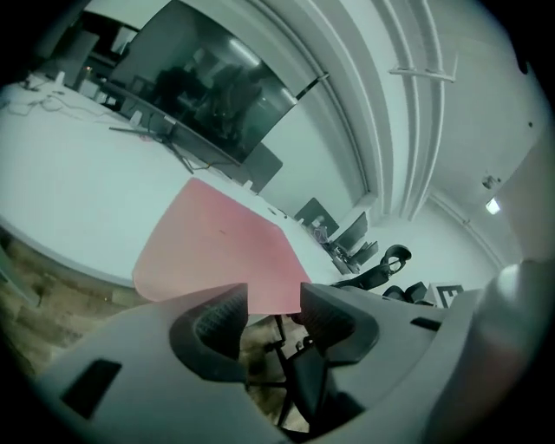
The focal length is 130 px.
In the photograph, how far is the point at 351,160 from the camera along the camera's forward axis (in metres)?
1.38

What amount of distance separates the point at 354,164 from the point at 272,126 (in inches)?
55.73

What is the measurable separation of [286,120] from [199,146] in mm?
677

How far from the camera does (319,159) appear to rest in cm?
118.3

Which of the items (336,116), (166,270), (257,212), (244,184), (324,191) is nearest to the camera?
(166,270)

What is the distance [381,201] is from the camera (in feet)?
6.56

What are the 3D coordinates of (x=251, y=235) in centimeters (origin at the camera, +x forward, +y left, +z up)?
(38.4, 7.6, -4.5)

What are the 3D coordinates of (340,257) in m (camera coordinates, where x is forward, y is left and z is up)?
(1.448, -0.744, -0.449)

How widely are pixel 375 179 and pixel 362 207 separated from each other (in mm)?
558

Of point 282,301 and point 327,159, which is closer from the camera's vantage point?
point 282,301

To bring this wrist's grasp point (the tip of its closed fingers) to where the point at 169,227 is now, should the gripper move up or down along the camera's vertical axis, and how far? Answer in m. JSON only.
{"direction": "up", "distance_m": 0.041}

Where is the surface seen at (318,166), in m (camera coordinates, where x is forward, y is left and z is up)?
(1.226, -0.408, 0.539)

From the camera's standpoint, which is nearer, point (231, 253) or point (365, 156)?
point (231, 253)

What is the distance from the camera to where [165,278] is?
0.425ft

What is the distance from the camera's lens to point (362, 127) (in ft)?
3.12

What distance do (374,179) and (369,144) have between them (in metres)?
0.63

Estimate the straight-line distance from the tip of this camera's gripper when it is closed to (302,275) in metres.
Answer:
0.34

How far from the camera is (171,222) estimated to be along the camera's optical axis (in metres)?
0.20

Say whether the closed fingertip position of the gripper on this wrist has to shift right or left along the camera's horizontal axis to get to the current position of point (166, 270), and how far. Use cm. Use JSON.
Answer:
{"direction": "left", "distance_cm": 15.5}

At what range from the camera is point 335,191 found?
158.0 cm

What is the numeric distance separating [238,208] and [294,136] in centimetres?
83.8

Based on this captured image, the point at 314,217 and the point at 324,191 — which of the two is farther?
the point at 324,191

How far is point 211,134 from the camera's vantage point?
39.6 centimetres

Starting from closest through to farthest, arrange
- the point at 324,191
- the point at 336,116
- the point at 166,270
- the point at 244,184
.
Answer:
the point at 166,270, the point at 244,184, the point at 336,116, the point at 324,191

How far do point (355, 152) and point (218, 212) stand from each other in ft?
5.33

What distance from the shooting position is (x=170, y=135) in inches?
15.79

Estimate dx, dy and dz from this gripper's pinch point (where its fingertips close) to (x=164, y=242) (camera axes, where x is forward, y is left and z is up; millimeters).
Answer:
(55, 182, 19)
